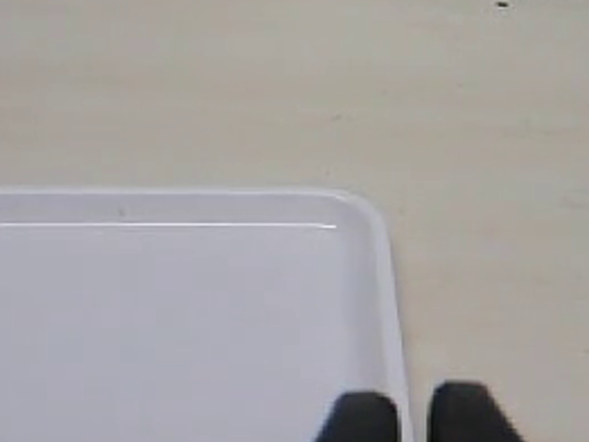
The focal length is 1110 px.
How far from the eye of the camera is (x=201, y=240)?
46.3 cm

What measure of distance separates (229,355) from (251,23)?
0.275 metres

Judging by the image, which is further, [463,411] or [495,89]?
[495,89]

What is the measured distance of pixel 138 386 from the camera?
1.289ft

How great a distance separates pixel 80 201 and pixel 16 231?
2.8 cm

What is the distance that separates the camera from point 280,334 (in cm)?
41.5

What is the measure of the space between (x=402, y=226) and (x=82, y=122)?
0.553 ft

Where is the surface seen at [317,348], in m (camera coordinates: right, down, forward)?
(0.008, 0.047, 0.408)

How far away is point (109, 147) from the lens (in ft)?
1.697

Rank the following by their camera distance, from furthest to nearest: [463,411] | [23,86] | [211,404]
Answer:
[23,86] → [211,404] → [463,411]

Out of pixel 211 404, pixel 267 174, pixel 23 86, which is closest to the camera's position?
pixel 211 404

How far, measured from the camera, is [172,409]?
38.4 centimetres

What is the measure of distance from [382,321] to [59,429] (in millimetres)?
117

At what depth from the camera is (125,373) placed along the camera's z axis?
39.8cm

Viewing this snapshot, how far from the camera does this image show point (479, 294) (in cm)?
43.1

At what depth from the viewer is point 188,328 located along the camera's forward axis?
0.417m

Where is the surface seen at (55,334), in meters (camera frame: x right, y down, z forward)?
(-0.087, 0.042, 0.414)

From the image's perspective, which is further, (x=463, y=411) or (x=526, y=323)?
(x=526, y=323)

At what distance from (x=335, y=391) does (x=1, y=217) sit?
6.60 inches

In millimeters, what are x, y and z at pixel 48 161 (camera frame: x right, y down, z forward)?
(-110, -27, 508)

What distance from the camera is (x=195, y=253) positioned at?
45.6 centimetres
